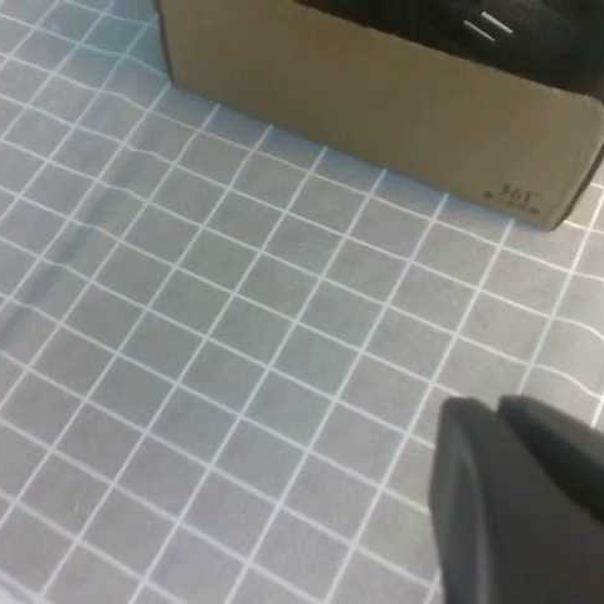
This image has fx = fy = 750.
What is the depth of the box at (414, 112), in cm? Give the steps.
True size ≈ 30.7 cm
Edge pixels: (162, 31), (593, 170)
Size in pixels = √((593 - 162)² + (170 - 31)²) = 453 px
Distance from the camera = focal length · true size / size in pixels = 750 · 30.7 / 453 = 50.8 cm
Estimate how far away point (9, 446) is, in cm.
49.4
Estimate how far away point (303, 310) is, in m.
0.52
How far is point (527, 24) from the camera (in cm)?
55.1
